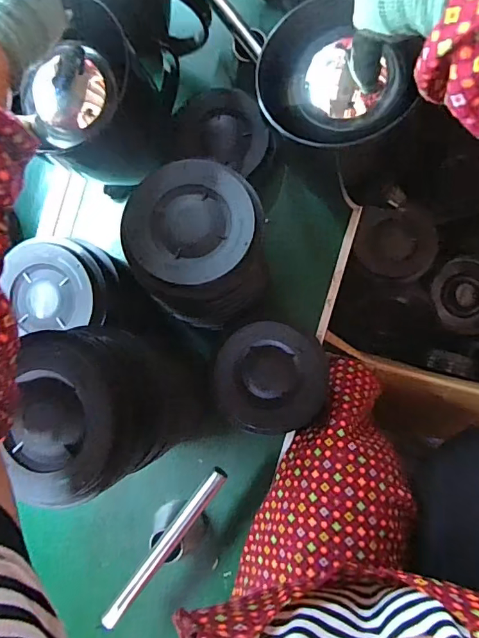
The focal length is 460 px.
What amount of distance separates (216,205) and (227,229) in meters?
0.025

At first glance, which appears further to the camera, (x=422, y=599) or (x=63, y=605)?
(x=63, y=605)

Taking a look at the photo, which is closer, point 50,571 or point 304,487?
point 304,487

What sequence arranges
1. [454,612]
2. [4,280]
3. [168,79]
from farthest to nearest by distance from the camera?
[168,79], [4,280], [454,612]

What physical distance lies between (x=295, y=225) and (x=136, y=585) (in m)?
0.425

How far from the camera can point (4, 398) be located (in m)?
0.275

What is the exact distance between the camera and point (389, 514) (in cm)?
44.3

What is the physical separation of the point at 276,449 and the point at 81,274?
0.289m

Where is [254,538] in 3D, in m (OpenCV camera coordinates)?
(0.017, 0.237, 0.500)

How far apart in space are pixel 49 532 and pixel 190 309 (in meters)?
0.318

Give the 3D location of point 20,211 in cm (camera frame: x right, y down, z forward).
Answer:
(-27.3, -13.5, 57.8)

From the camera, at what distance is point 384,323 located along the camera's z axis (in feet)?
2.085

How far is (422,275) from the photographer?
64.0 cm

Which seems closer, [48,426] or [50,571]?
[48,426]

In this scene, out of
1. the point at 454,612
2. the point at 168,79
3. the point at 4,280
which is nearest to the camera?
the point at 454,612

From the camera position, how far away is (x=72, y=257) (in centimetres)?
43.7

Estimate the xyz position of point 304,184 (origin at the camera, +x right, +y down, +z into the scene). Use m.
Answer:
(0.075, -0.155, 0.532)

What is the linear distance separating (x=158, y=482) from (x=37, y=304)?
0.825 ft

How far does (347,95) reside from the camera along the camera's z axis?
1.235 feet

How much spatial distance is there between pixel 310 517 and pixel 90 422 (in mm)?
244

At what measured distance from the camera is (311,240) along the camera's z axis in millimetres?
531

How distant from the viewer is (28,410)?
32.6 cm

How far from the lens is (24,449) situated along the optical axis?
0.325 metres
